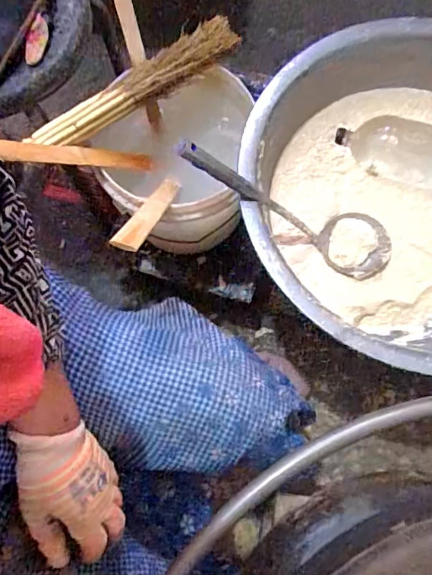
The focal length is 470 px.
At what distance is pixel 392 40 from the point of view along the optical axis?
28.88 inches

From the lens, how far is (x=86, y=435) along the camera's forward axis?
46.5 cm

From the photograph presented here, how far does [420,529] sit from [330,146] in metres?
0.576

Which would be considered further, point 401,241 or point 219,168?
point 401,241

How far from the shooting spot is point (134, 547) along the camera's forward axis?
1.811 ft

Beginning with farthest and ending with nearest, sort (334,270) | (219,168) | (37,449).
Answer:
(334,270) > (219,168) > (37,449)

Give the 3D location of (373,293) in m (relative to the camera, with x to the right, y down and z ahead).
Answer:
(0.240, 0.008, 0.711)

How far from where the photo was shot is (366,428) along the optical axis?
1.454 ft

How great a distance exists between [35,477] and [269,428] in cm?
22.5

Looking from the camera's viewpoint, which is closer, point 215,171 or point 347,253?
point 215,171

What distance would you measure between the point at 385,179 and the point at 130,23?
0.465 meters

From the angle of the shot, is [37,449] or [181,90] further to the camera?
[181,90]

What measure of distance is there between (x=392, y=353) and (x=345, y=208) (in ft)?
0.868

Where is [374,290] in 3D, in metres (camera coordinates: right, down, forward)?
(0.243, 0.003, 0.715)

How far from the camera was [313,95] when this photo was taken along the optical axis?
0.879 meters

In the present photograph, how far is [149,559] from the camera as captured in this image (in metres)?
0.551

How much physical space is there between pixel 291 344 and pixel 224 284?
21.9 centimetres

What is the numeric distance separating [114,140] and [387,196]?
45.7 centimetres

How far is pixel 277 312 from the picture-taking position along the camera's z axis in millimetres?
991

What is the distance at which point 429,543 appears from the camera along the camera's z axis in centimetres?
40.1

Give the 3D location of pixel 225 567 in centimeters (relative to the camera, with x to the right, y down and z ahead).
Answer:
(1.5, 37.0, 64.2)

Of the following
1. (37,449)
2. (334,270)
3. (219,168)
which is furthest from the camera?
(334,270)

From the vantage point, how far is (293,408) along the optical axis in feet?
1.718
